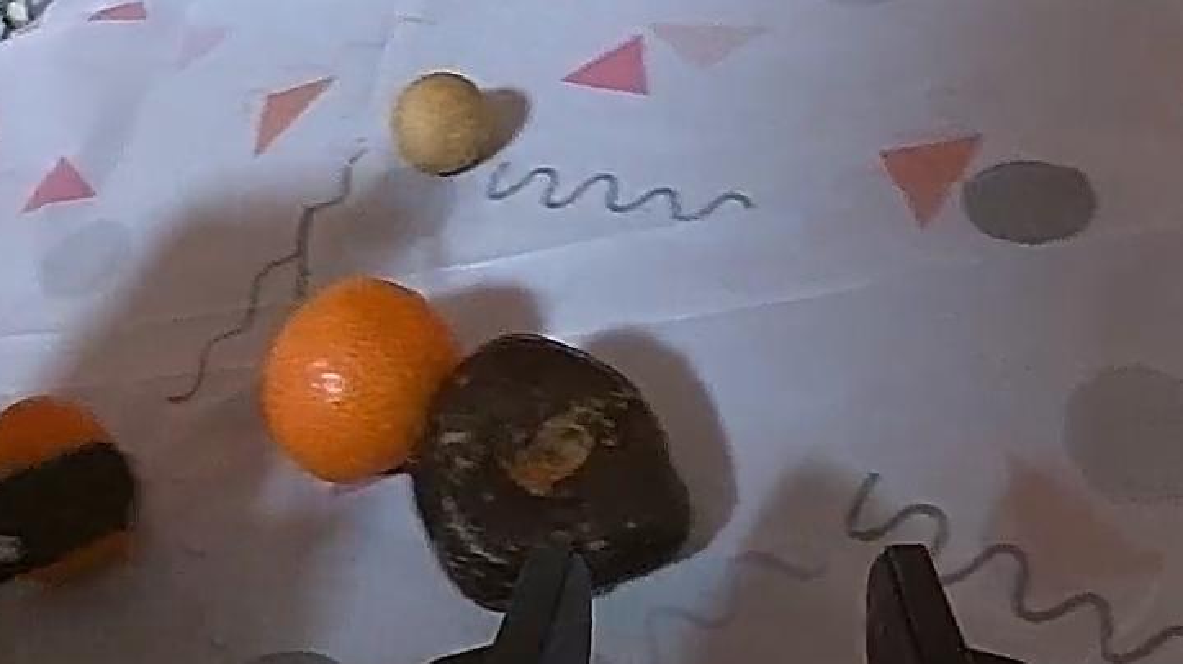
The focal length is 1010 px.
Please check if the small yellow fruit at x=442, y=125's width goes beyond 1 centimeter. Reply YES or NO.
YES
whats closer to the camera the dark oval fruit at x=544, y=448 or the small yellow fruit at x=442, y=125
The dark oval fruit
